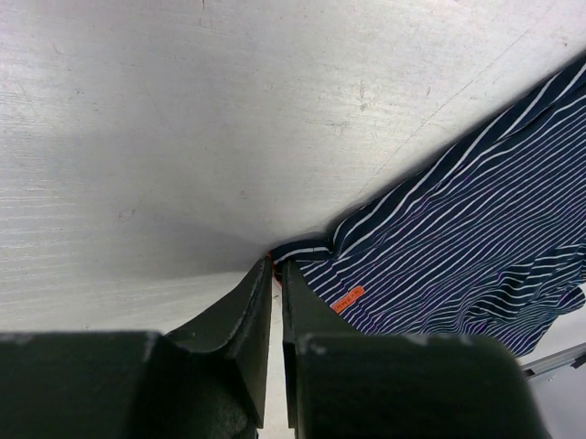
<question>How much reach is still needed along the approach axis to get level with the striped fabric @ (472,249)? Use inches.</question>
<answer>about 1.5 inches</answer>
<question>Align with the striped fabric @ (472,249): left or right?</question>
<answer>right</answer>
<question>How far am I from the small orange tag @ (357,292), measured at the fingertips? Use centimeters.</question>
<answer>about 5.6 centimeters</answer>
